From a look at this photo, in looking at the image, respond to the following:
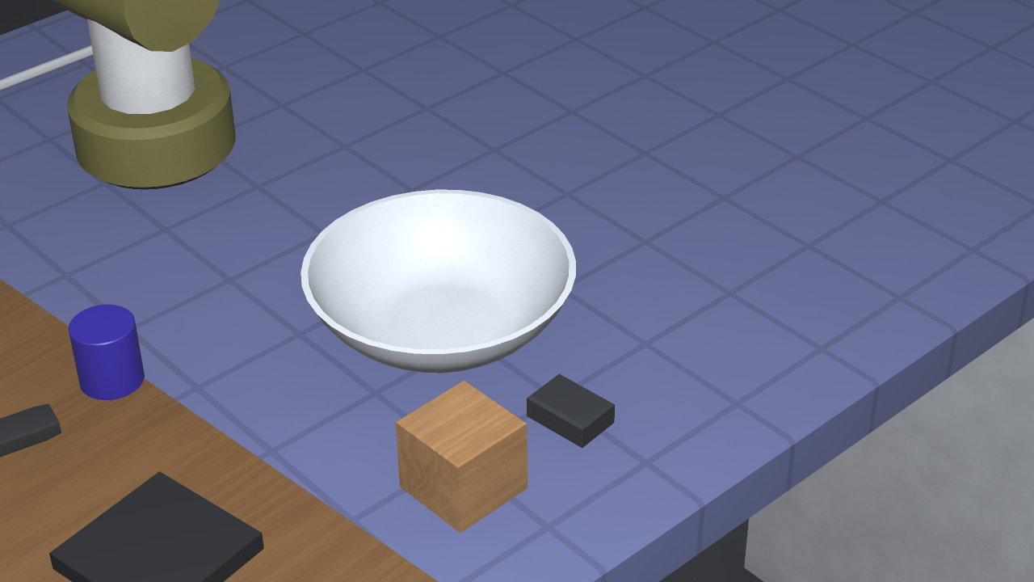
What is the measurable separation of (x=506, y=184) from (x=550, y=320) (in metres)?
0.15

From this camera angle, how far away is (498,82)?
0.95 metres

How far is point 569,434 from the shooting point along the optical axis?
2.374ft

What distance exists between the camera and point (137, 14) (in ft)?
2.67

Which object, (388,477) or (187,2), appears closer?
(388,477)

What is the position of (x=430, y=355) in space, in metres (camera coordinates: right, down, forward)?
(-0.034, 0.026, 0.721)

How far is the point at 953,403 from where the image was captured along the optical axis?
5.217ft

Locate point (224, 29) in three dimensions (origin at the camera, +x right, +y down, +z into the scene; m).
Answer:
(-0.162, -0.145, 1.000)

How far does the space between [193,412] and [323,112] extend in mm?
237

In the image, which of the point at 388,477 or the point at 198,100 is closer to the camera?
the point at 388,477

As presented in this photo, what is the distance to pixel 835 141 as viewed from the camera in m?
0.90

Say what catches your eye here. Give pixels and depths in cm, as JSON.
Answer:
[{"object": "cube", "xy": [462, 455], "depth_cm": 66.9}, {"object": "block", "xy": [570, 411], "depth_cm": 72.4}]

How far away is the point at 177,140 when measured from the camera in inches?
33.79

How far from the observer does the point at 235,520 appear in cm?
68.1

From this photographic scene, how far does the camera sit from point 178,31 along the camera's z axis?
0.84 m

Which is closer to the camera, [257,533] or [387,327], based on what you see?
[257,533]

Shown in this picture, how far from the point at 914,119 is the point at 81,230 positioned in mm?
418

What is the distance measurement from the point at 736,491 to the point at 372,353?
0.513 feet
